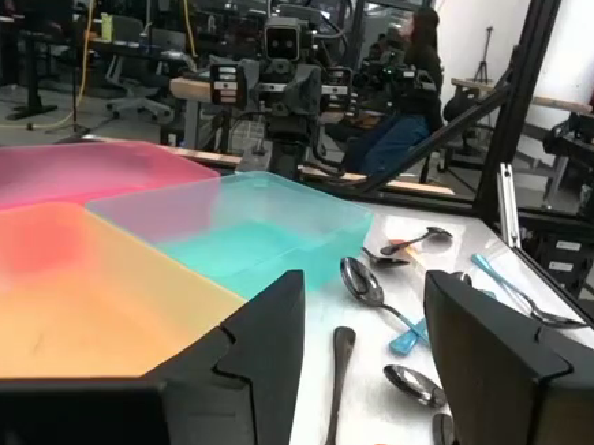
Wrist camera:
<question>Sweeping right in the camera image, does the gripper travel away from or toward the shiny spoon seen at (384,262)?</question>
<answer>toward</answer>
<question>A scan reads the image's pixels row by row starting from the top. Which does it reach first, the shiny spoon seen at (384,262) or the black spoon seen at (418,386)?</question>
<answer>the shiny spoon</answer>
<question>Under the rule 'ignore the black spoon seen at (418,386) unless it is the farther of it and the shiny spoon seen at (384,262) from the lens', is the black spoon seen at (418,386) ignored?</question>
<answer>yes</answer>
